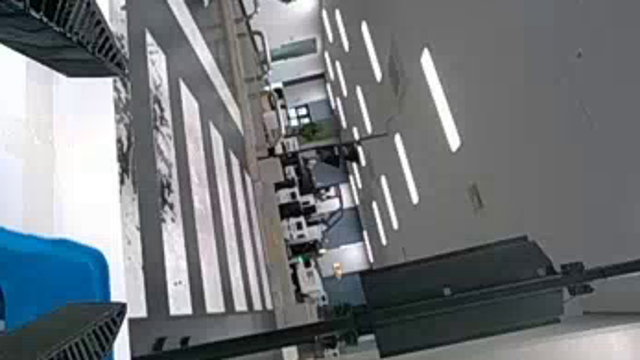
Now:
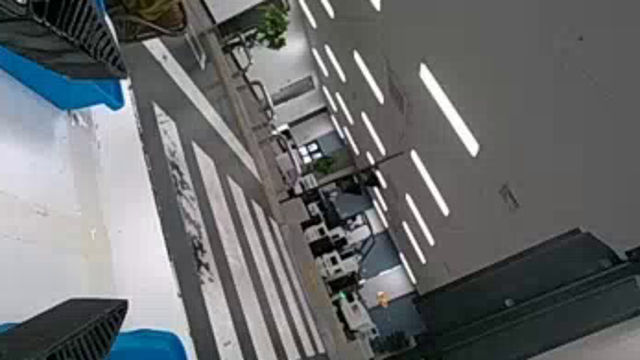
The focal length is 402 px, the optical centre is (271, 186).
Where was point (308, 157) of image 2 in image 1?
[296, 120]
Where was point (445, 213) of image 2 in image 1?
[414, 200]
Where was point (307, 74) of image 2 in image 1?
[311, 36]
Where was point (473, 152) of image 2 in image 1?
[453, 147]
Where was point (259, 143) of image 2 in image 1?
[248, 95]
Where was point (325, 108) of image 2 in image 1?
[323, 74]
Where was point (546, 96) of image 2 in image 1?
[534, 107]
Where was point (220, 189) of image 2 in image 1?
[199, 133]
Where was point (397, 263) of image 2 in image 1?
[359, 239]
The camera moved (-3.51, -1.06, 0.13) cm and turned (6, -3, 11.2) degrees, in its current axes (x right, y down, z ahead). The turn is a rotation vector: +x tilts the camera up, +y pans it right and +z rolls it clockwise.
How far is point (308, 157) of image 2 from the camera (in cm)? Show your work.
Same point in image 1: (296, 120)
Lens distortion: small
Corrected for the turn = (296, 120) rotated by (-6, 3, -11.2) degrees = (308, 157)
Parallax in x = 308 - 308 = 0 px, too small to triangulate
Depth: about 878.7 cm
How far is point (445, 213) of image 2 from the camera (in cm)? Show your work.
Same point in image 1: (414, 200)
Lens distortion: small
Corrected for the turn = (414, 200) rotated by (-6, 3, -11.2) degrees = (443, 212)
Parallax in x = 443 - 445 = -2 px, too small to triangulate
Depth: about 663.6 cm
